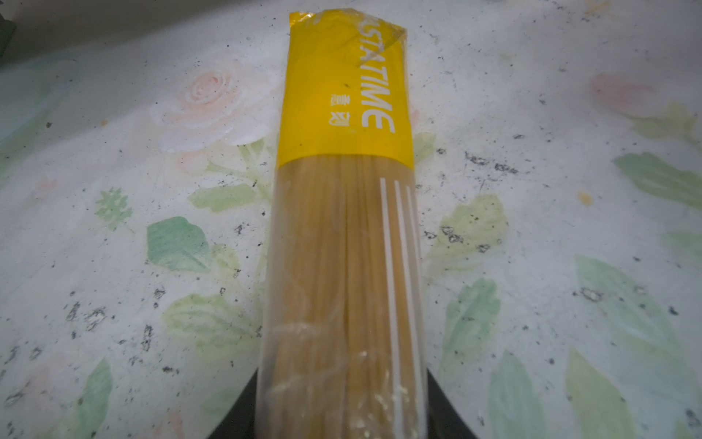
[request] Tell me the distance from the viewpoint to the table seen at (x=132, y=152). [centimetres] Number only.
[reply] 19
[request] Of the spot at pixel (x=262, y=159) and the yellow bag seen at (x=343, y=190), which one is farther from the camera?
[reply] spot at pixel (x=262, y=159)
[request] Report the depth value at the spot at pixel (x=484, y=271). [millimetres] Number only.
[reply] 131
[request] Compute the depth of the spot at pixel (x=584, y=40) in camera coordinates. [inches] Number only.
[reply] 7
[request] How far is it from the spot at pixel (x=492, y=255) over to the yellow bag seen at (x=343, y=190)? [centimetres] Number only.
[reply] 10
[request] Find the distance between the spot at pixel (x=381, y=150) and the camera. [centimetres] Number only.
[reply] 10
